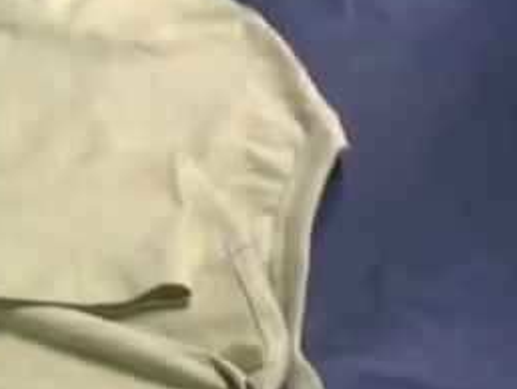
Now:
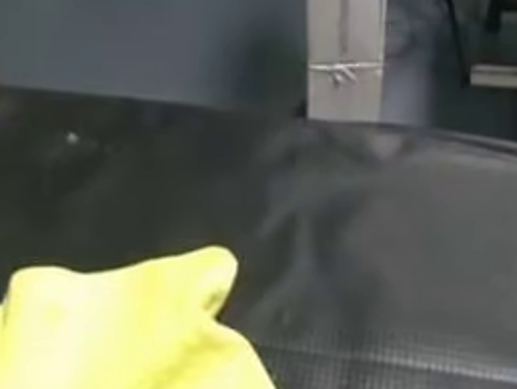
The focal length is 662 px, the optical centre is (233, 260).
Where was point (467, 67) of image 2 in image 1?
out of view
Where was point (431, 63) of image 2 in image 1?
out of view
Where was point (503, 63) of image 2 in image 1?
out of view
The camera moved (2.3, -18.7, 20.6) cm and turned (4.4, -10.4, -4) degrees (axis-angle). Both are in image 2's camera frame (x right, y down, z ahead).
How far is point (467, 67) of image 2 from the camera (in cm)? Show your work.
Same point in image 1: out of view, so can't triangulate
Depth ~ 181.5 cm
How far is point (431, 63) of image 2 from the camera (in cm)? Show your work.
Same point in image 1: out of view, so can't triangulate
Depth ~ 185.7 cm
